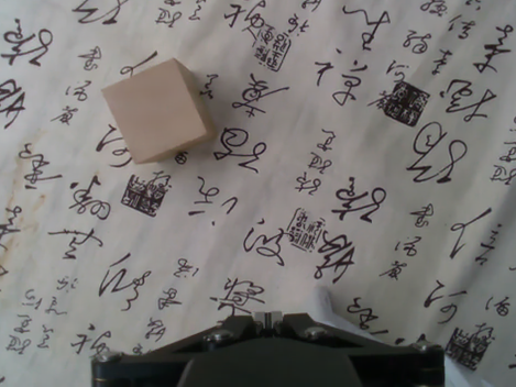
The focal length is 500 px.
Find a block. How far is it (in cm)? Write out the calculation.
Location: (155, 102)
Opposite edges: (141, 71), (176, 153)
Size in the image = √((176 - 141)² + (153 - 71)²) = 89 px
Real size ≈ 6.4 cm
Depth = focal length × real size / size in the image = 500 × 6.4 / 89 = 36.0 cm
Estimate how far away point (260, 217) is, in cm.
42.1
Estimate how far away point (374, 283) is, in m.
0.42
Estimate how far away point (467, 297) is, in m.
0.42
